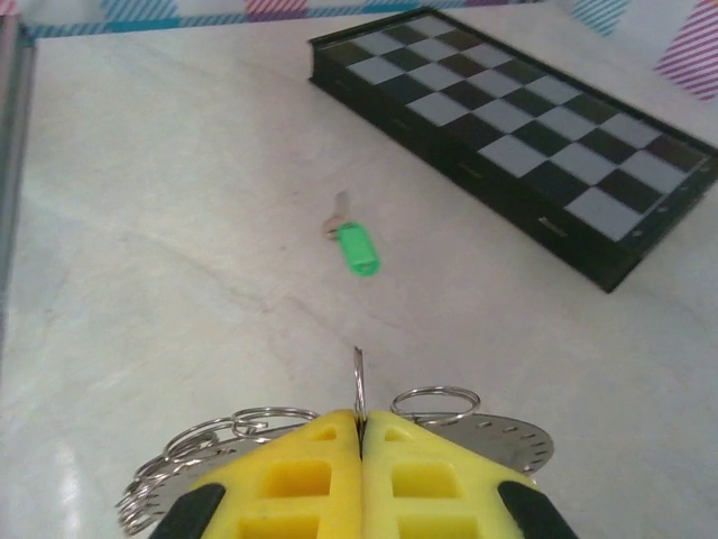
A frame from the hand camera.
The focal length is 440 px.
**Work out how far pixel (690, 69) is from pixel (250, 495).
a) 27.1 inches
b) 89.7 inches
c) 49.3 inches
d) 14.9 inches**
a

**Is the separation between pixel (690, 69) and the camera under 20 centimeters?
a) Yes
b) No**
b

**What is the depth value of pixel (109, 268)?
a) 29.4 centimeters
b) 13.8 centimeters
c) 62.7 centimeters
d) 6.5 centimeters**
a

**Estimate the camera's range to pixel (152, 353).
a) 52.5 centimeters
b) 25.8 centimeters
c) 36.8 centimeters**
b

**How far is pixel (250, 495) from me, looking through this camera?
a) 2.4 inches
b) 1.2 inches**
a

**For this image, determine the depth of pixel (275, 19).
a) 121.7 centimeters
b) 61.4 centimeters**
b

